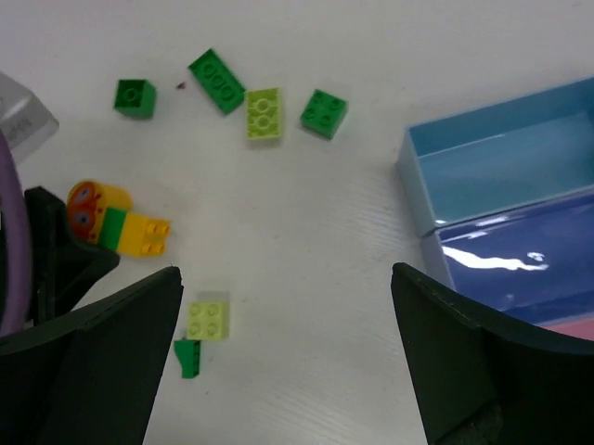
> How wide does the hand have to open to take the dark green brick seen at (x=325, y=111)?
0.033 m
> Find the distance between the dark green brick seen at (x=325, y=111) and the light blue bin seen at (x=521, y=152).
0.167 m
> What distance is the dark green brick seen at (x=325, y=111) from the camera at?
0.322 m
